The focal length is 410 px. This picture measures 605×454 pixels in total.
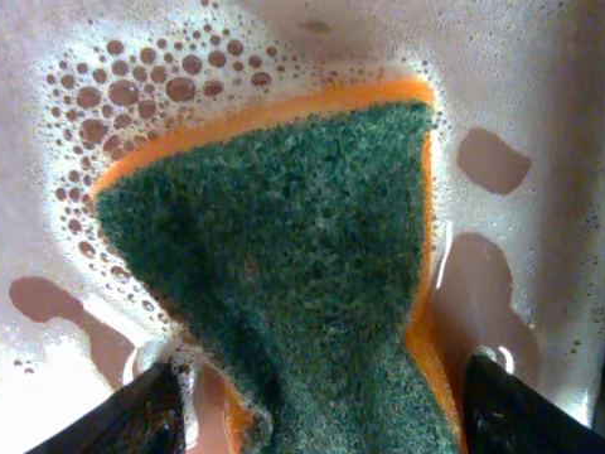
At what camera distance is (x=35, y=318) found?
0.088 metres

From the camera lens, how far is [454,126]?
0.074 metres

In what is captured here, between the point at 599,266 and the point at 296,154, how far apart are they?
6.8 centimetres

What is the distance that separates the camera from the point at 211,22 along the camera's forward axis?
0.229 feet

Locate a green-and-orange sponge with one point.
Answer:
(289, 240)

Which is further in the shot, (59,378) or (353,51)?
(59,378)

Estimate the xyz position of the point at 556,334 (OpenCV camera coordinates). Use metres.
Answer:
(0.057, 0.024, 0.087)

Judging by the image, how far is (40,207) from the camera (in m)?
0.081

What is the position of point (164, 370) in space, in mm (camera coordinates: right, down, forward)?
(-28, 29, 85)

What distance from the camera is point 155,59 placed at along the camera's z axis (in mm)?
72

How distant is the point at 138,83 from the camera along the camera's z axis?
73 mm

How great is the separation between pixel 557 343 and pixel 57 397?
0.113 m

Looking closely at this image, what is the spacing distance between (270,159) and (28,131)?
0.045m

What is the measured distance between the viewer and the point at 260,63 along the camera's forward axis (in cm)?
7.2

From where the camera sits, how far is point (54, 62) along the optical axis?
0.072m

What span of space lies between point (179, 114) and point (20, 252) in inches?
1.71

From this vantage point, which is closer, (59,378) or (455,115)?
(455,115)
